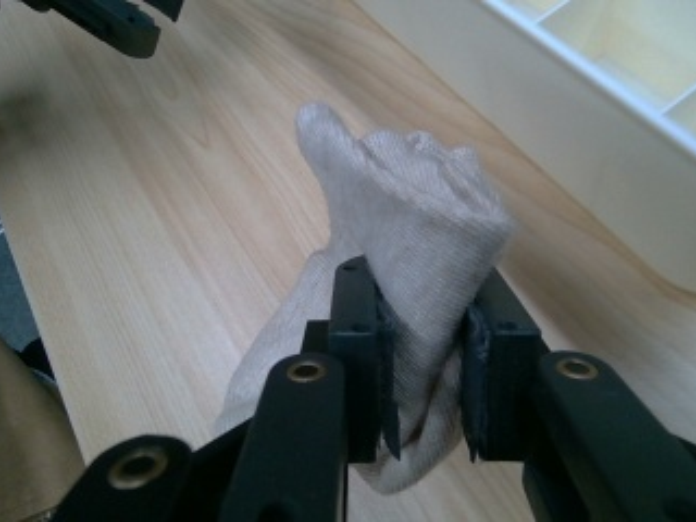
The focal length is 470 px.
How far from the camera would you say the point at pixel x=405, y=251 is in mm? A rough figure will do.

~86 mm

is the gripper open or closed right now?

it's partly closed, with its jaws pinching the fabric between them.

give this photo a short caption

robot gripper handling bunched fabric

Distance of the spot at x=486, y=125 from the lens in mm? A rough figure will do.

~215 mm

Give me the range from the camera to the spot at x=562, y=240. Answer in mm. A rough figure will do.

~185 mm

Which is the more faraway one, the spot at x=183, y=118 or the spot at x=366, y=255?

the spot at x=183, y=118

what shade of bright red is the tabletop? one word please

tan

